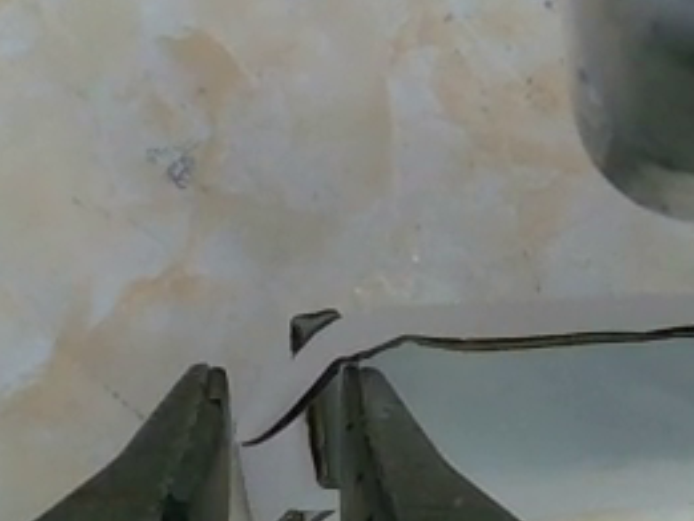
Of the point at x=408, y=474 and the point at x=293, y=299, the more distant from the viewpoint is the point at x=293, y=299.
The camera is separated from the point at x=73, y=362 by 0.240m.
Between the point at x=408, y=474 and the point at x=354, y=99, the distance is 0.175m.
Along the camera's viewing axis, the point at x=354, y=99 is 0.268m out.
The picture puts the point at x=591, y=171 at a depth of 0.274m.
The estimated depth of the point at x=22, y=67 from the camera is 0.256m.
From the viewpoint of this photo, the point at x=533, y=43 is 0.281m away.
